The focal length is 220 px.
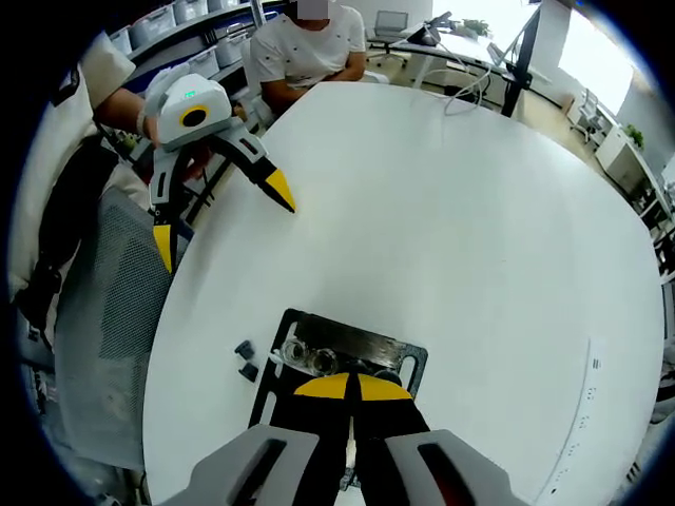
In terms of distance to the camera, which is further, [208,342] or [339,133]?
[339,133]

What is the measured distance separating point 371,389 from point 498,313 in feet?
0.555

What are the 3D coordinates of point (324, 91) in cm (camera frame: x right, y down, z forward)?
(-5.1, -39.3, 38.6)

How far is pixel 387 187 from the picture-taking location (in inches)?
9.99

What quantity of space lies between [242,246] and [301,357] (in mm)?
157

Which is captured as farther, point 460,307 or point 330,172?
point 330,172

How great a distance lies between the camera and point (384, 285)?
0.208m

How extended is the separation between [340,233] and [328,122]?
0.228m

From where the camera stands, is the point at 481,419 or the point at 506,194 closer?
the point at 481,419

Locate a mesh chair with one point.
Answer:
(107, 317)

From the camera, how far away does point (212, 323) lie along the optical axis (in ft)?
0.682

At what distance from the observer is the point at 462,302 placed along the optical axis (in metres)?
0.194

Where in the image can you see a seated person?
(311, 43)

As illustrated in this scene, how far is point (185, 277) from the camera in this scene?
9.18 inches

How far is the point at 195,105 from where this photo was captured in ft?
0.399

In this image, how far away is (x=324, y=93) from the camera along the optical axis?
0.380m

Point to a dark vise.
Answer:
[406,353]

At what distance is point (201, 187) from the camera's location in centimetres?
114.1

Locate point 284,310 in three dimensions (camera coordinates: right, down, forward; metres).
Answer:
(-0.061, 0.043, 0.207)

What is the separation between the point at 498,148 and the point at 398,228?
26.5 centimetres
